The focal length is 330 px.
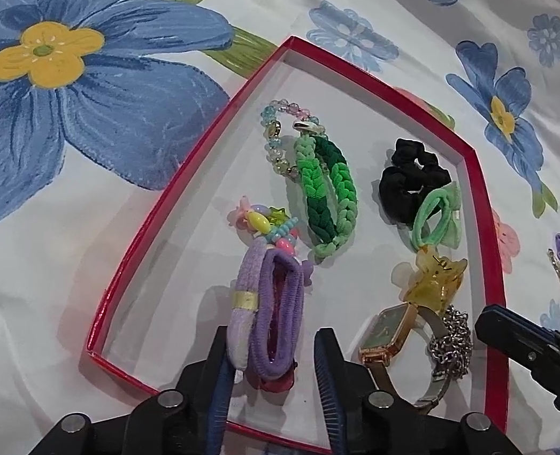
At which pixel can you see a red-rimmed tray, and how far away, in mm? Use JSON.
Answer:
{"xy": [183, 170], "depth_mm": 141}

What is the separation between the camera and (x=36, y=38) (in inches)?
6.17

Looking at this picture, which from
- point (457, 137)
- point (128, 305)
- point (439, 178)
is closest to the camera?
point (128, 305)

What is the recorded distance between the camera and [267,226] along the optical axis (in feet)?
0.524

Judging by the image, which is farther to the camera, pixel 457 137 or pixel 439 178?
pixel 457 137

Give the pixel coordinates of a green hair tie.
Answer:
(435, 215)

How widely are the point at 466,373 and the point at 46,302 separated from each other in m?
0.228

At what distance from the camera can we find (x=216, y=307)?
0.138 m

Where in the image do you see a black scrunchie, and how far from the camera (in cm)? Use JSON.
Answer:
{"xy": [408, 175], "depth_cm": 21.5}

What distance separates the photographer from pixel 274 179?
191mm

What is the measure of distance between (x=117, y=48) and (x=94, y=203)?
0.420 ft

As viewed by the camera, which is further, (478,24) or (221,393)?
(478,24)

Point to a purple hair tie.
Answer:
(274, 309)

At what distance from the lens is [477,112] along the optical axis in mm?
392

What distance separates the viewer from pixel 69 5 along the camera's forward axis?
7.08 inches

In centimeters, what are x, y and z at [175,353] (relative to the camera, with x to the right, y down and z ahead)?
(-4.2, 5.0, 12.0)

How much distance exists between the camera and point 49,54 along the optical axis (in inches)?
6.20

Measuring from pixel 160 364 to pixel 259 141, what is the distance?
14.1 centimetres

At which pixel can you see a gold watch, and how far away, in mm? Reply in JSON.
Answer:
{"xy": [384, 336], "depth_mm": 147}

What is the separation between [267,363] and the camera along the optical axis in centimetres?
11.2

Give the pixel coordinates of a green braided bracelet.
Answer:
(325, 194)

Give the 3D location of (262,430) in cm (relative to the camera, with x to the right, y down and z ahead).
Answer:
(-0.7, 8.3, 11.7)

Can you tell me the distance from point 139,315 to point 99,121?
107mm
